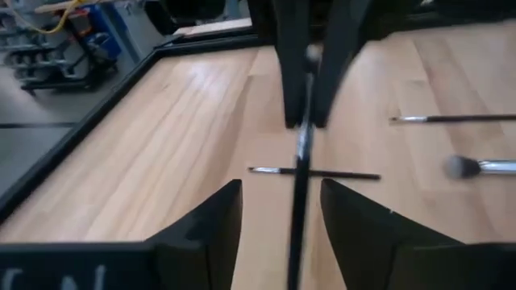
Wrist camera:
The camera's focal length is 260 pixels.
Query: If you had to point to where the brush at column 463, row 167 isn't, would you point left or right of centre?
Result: left
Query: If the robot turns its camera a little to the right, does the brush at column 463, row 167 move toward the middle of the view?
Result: yes
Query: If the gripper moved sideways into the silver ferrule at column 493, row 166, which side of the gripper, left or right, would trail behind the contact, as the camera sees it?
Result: left
